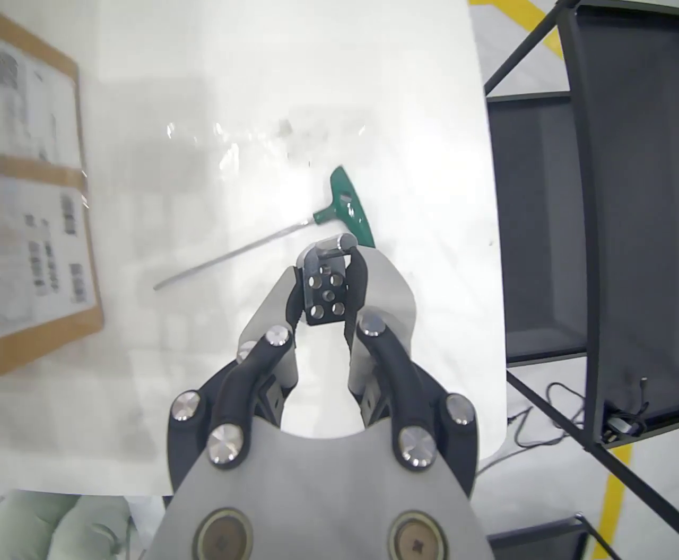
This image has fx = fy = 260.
<question>So is the small black metal block seen at <325, 298> further from the camera than 0.06 m, would you say?</question>
<answer>yep</answer>
<question>From the small black metal block seen at <325, 298>, how far is the green T-handle hex key seen at <347, 209>?</question>
<answer>I'd say 0.090 m.</answer>
<question>For the log: distance between the point at <160, 32> and the point at <443, 84>?</question>
<answer>0.233 m or so.</answer>
<question>Tell me the distance from the viewpoint to the point at <121, 434>.</question>
<answer>That's 0.238 m.</answer>
<question>If you stretched a string from the point at <130, 409> straight to the point at <121, 434>, how long would it be?</question>
<answer>roughly 0.034 m</answer>
<question>what is distance of the point at <443, 84> to the camera</question>
<answer>Its depth is about 0.184 m.</answer>
<question>Which is farther out, the point at <130, 409> or the point at <356, 233>?</question>
<answer>The more distant is the point at <130, 409>.</answer>
